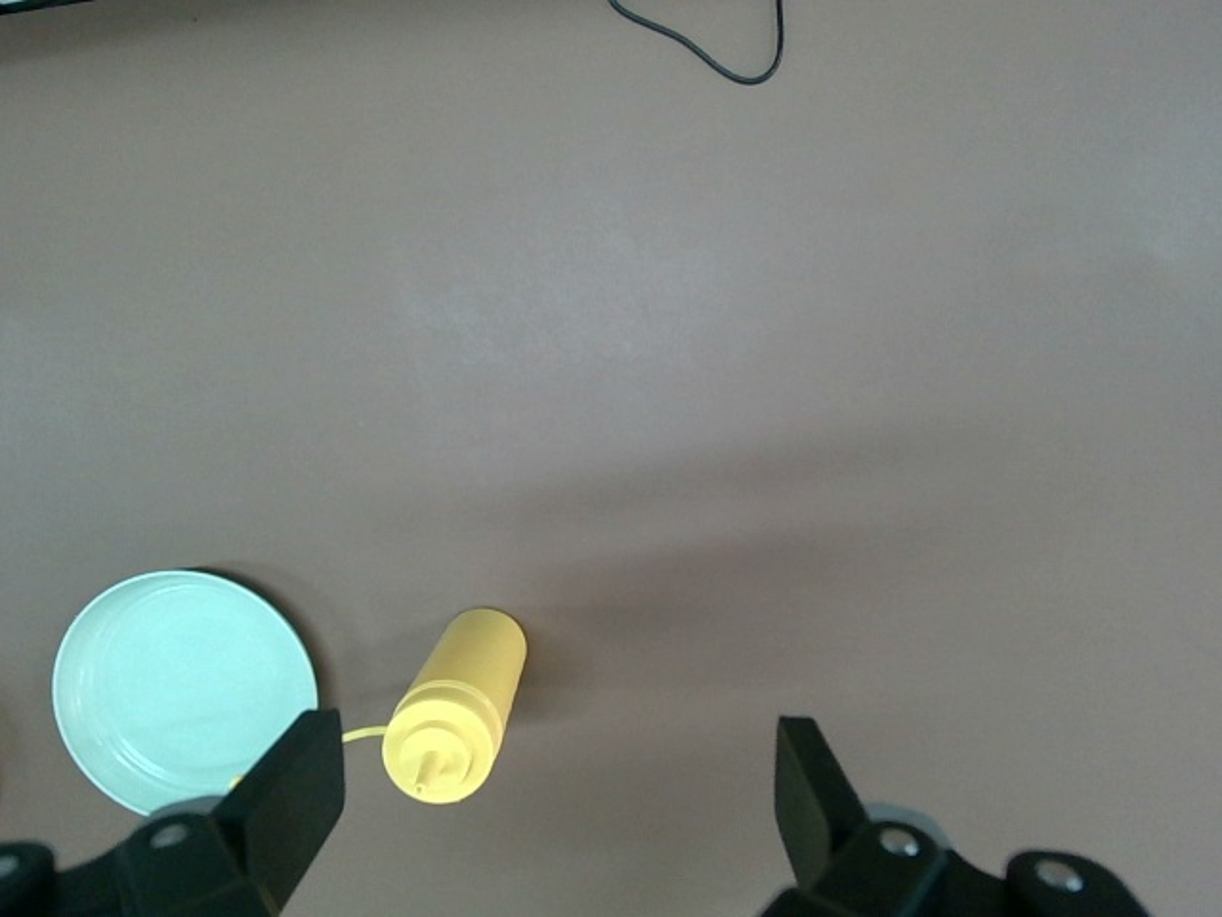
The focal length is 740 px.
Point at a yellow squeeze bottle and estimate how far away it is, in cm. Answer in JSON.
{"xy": [447, 725], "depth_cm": 40.5}
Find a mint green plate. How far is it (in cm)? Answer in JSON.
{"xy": [180, 679], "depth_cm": 56.4}
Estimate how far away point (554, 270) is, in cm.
53.0
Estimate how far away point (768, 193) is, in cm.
52.1
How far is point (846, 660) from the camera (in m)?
0.561
